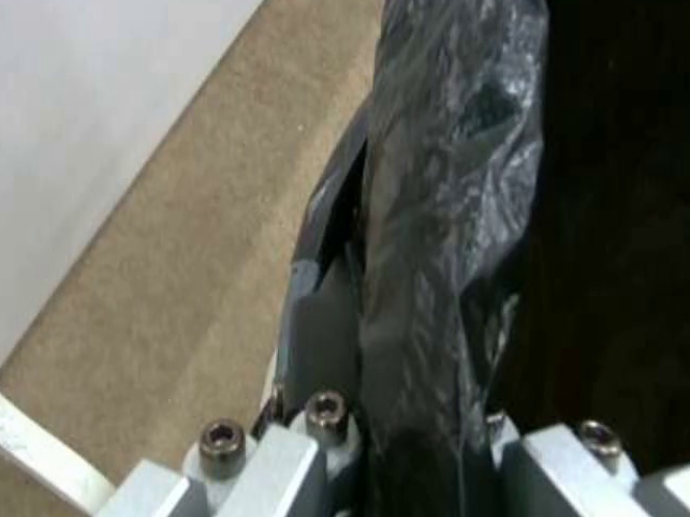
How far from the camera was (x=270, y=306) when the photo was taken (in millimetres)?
545

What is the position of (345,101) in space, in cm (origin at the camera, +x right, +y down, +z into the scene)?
(0.0, -15.1, 68.1)

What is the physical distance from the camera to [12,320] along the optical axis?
45.6 centimetres

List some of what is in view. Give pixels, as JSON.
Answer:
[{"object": "crinkled black bag", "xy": [440, 170]}]

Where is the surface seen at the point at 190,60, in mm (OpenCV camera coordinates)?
(-176, -169, 597)

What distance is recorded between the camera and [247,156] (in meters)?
0.619

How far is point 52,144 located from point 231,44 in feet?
0.974

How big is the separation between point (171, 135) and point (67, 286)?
0.177m

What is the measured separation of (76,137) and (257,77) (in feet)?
0.870

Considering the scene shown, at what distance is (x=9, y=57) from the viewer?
1.174 ft

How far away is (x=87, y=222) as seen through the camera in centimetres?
51.4

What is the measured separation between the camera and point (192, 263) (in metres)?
0.550

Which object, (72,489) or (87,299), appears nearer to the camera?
(72,489)

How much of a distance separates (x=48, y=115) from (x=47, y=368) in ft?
0.591

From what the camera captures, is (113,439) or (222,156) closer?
(113,439)

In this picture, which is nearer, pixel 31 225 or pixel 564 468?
pixel 564 468

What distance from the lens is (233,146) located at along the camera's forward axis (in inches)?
24.46

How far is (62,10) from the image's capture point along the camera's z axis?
390 millimetres
